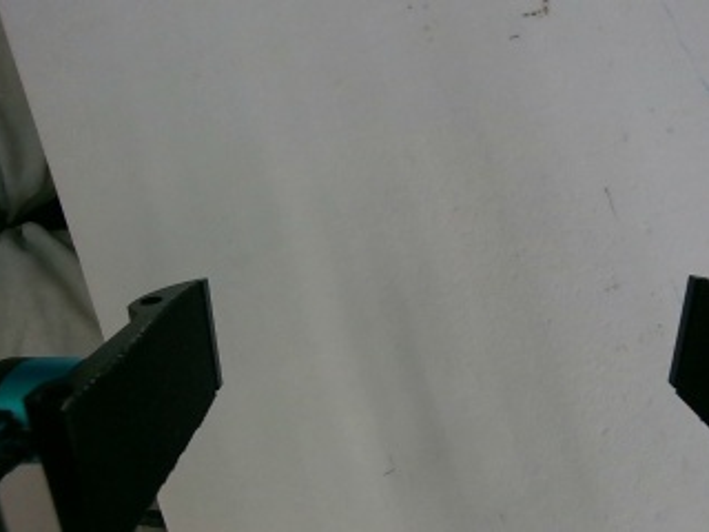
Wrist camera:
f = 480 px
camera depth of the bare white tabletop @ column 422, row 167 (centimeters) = 22.1
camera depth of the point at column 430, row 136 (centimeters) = 22.1
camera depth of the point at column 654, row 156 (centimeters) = 21.5
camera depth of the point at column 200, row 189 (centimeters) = 22.7
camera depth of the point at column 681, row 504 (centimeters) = 20.3
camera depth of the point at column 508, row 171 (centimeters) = 21.8
